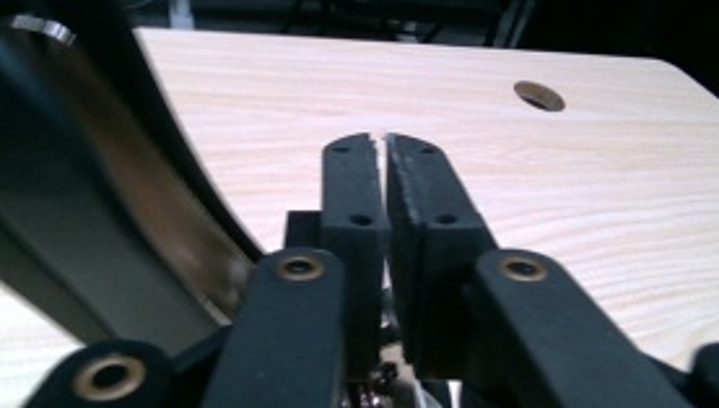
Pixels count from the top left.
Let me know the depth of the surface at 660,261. I'd say 39.3 centimetres.
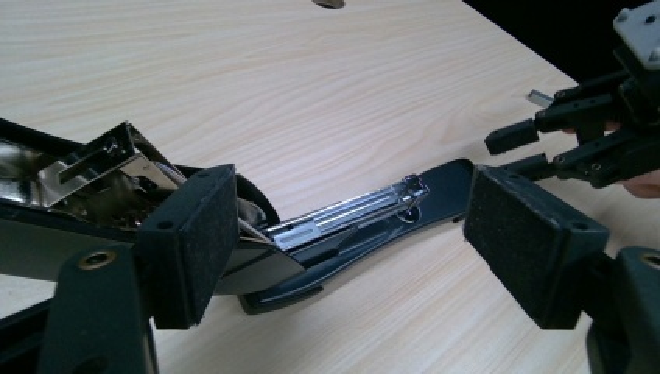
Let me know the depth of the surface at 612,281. I'd say 6.6 centimetres.
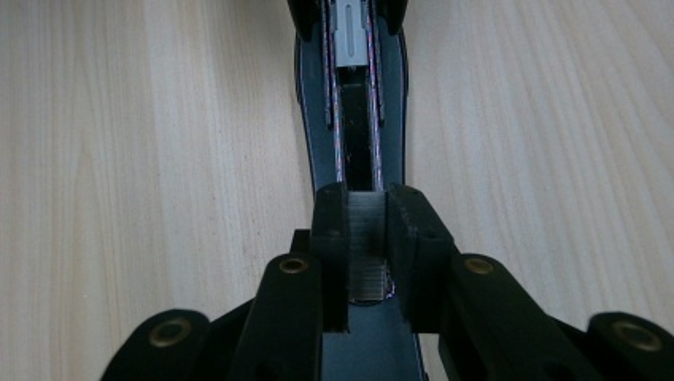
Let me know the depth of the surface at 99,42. I'd say 18.5 centimetres.
